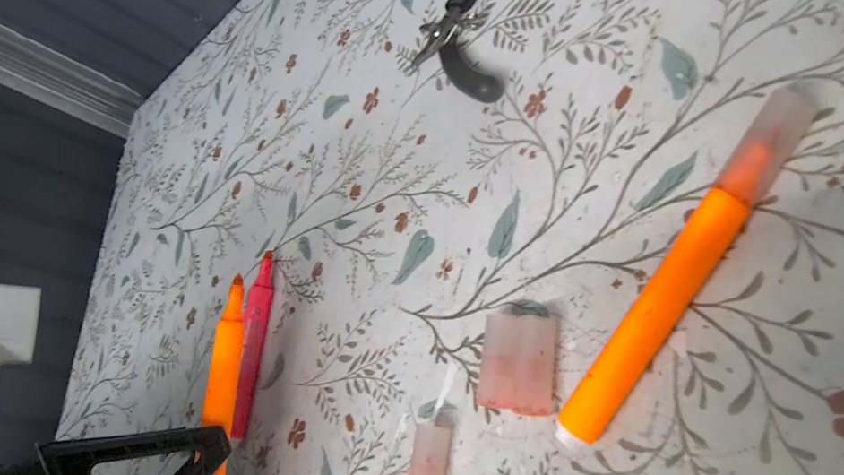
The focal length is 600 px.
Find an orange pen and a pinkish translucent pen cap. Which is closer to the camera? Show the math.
Orange pen: pixel (788, 115), depth ≈ 19.6 cm
Pinkish translucent pen cap: pixel (519, 354), depth ≈ 23.9 cm
Comparison: 19.6 < 23.9
Answer: orange pen
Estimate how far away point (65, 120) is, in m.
0.79
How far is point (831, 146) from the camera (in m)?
0.19
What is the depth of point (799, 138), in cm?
19.9
